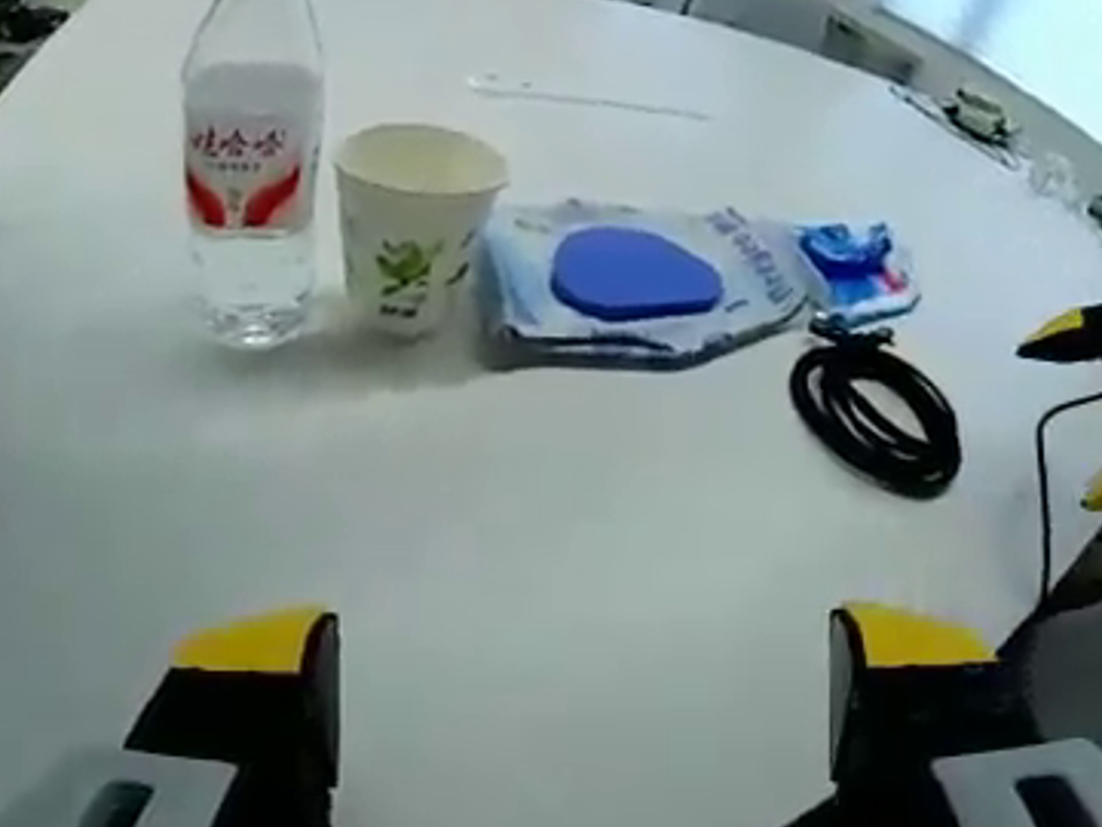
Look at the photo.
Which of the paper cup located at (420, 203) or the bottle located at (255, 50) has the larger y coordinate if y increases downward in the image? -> the paper cup
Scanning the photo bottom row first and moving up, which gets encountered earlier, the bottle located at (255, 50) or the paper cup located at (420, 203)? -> the paper cup
